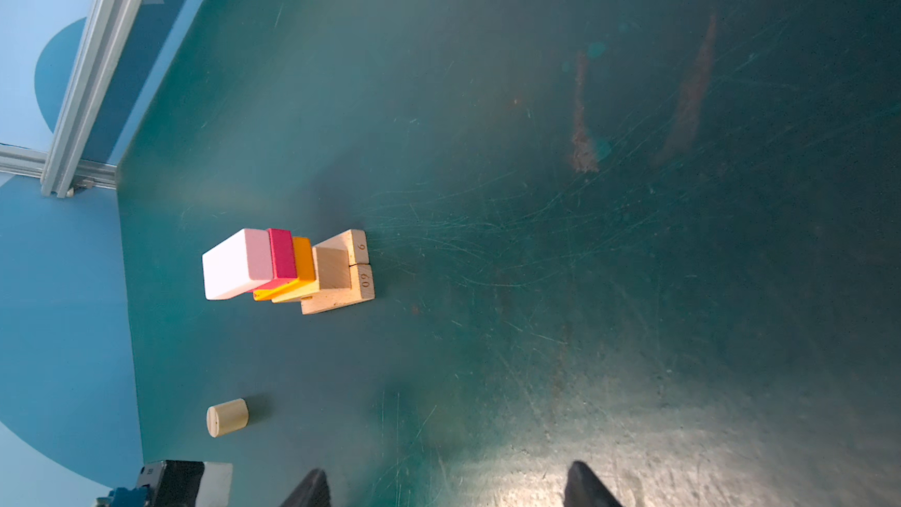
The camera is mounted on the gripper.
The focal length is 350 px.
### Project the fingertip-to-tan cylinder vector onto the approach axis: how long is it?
~209 millimetres

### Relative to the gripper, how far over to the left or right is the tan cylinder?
left: 220 millimetres

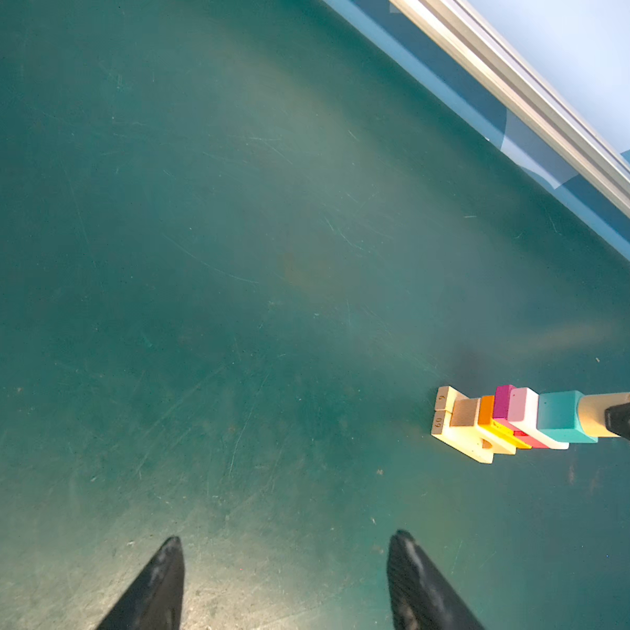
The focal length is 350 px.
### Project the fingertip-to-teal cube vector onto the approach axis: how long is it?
~166 millimetres

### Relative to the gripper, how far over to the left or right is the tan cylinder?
right: 228 millimetres

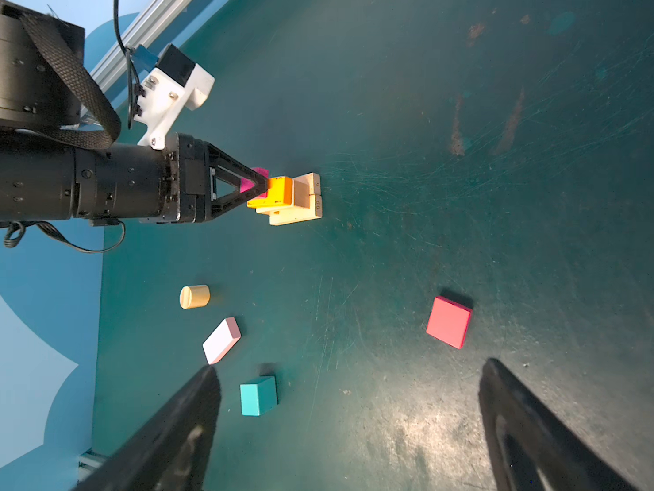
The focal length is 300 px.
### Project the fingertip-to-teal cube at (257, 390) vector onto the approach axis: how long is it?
~157 millimetres

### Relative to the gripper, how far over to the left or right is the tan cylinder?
left: 212 millimetres

